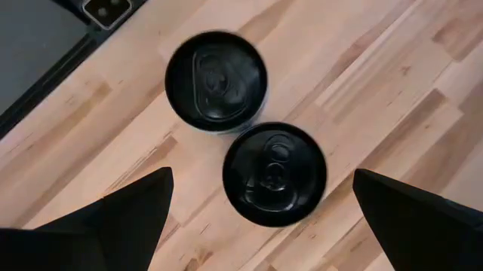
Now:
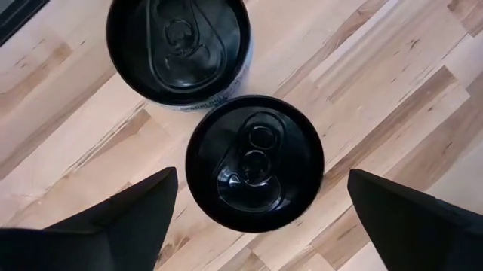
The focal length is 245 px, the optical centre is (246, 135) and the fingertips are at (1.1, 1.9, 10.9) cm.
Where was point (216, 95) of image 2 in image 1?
[243, 123]
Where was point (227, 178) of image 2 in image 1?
[253, 186]
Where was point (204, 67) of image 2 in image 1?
[234, 102]
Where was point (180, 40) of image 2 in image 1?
[217, 84]
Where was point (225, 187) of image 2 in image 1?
[251, 190]
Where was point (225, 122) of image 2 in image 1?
[250, 143]
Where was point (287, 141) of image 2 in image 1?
[298, 154]
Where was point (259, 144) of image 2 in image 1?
[277, 158]
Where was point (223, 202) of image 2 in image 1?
[249, 203]
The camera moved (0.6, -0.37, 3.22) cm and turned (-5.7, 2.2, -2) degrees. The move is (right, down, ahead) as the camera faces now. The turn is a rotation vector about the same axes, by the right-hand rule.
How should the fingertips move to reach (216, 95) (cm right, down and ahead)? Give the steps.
Match in image 1: (243, 123)
Lens distortion: small
Without the rotation = (243, 123) rotated by (5.7, -2.2, 2) degrees = (234, 98)
Disparity in x = 234 - 216 = 18 px
Pixels from centre = 234 - 246 = -12 px
Depth = (focal length * move right - pixels from centre * move ahead) / disparity = (245 * 0.6 - (-12) * 3.22) / 18 = (147 - (-38.64)) / 18 = 185.64 / 18 = 10.3 cm
Right of the camera = (x - centre x) * depth / focal length = (216 - 246) * 10.3 / 245 = -1.3 cm
Down from the camera = (y - centre y) * depth / focal length = (95 - 135) * 10.3 / 245 = -1.7 cm
Offset = (right, down, depth) - fingertips = (-1.3, -1.7, 10.3) - (1.1, 1.9, 10.9) = (-2.4, -3.6, -0.6) cm
Between the fingers? no
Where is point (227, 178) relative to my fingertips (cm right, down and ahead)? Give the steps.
Match in image 1: (253, 186)
Lens distortion: small
Without the rotation = (253, 186) rotated by (5.7, -2.2, 2) degrees = (242, 161)
Disparity in y = 161 - 178 = -17 px
Pixels from centre = 161 - 135 = 26 px
Depth = (focal length * move down - pixels from centre * move ahead) / disparity = (245 * (-0.37) - 26 * 3.22) / (-17) = (-90.65 - 83.72) / (-17) = -174.37 / (-17) = 10.3 cm
Right of the camera = (x - centre x) * depth / focal length = (227 - 246) * 10.3 / 245 = -0.8 cm
Down from the camera = (y - centre y) * depth / focal length = (178 - 135) * 10.3 / 245 = 1.8 cm
Offset = (right, down, depth) - fingertips = (-0.8, 1.8, 10.3) - (1.1, 1.9, 10.9) = (-1.9, -0.1, -0.6) cm
Between the fingers? yes
